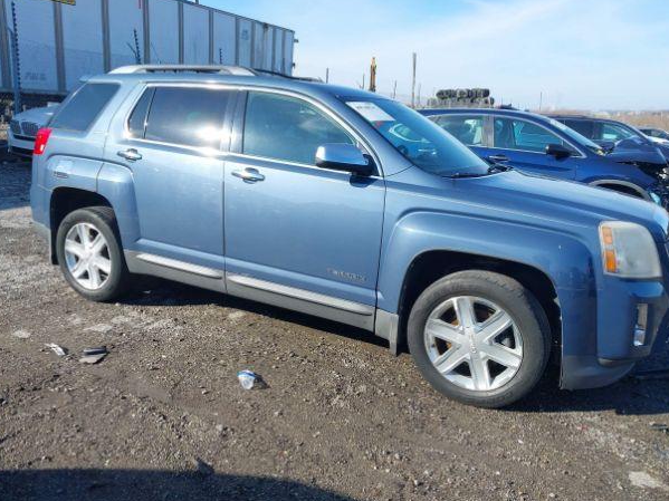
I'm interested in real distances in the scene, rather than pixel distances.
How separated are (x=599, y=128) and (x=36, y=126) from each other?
38.3 feet

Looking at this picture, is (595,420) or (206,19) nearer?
(595,420)

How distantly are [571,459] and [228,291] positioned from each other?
8.06 ft

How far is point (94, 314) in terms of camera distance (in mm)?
4528

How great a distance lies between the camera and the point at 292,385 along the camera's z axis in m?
3.54

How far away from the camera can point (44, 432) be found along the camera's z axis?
292 centimetres

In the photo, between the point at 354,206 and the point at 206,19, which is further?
the point at 206,19

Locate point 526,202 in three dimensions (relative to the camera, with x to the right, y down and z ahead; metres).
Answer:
(1.09, -0.27, 3.29)

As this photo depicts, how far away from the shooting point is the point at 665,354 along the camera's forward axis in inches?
165

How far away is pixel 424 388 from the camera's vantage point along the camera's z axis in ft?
11.8

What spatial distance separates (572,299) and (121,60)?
16946 mm

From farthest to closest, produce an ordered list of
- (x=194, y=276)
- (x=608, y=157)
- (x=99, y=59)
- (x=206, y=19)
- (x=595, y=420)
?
(x=206, y=19)
(x=99, y=59)
(x=608, y=157)
(x=194, y=276)
(x=595, y=420)

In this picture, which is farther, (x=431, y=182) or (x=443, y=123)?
(x=443, y=123)

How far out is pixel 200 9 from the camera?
19.4 m

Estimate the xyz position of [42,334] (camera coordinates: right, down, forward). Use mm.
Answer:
(-2042, 587, 4104)

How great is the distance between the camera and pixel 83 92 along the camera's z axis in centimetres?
490

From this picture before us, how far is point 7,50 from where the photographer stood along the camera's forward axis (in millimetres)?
14259

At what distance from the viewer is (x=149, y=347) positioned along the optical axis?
3968mm

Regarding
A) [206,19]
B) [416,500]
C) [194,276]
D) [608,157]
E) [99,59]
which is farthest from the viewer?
[206,19]

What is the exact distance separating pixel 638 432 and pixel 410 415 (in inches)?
49.8

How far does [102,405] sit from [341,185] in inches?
73.3

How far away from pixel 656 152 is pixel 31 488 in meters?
9.43

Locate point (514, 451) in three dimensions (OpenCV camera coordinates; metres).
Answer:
(0.93, 1.04, 2.98)
